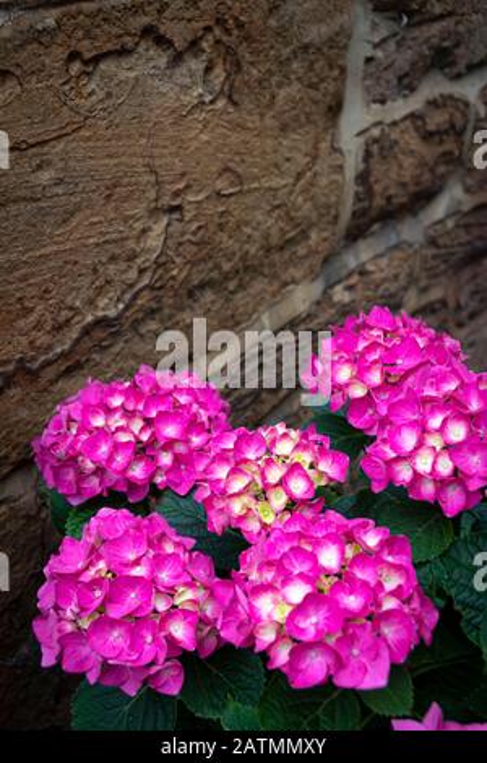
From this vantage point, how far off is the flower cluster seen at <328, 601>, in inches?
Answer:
about 37.4 in
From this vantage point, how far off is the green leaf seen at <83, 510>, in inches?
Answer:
about 45.9 in
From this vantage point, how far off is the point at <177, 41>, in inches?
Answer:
about 49.2 in
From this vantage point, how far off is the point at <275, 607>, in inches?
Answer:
about 38.1 in
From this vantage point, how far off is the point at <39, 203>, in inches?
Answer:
about 46.5 in
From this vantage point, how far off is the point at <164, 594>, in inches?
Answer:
about 39.7 in
